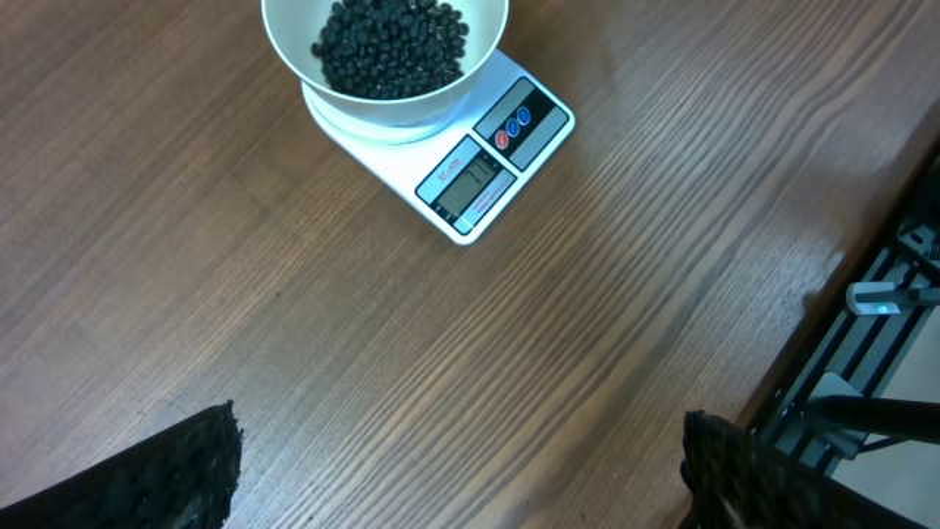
| required lateral move for the bowl seen at [301, 22] | left |
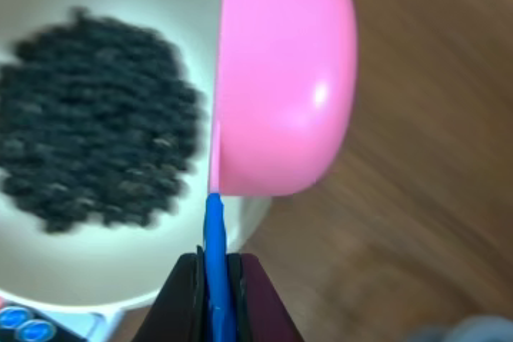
| required lateral move for the pink scoop seen at [289, 37] | right |
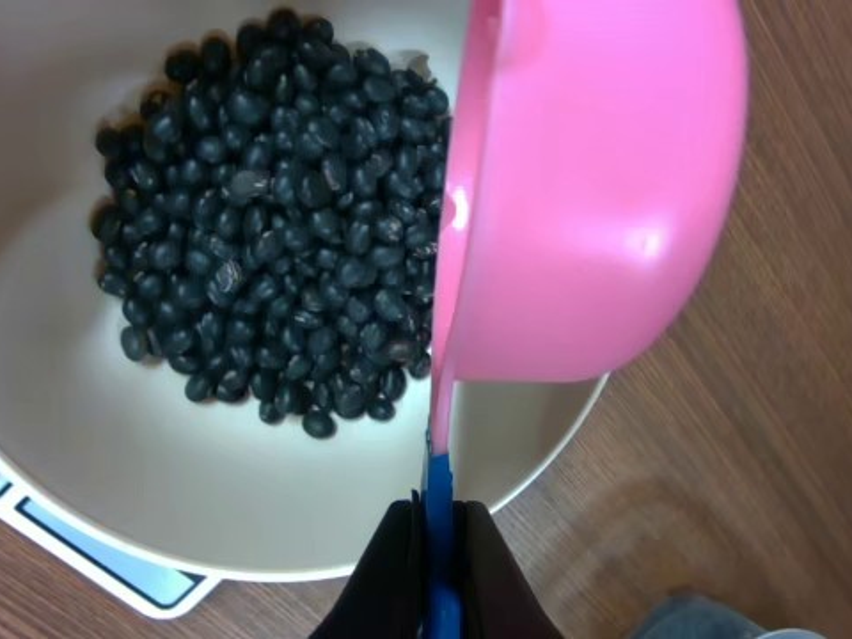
| required lateral move for the scale seen at [158, 591] | left |
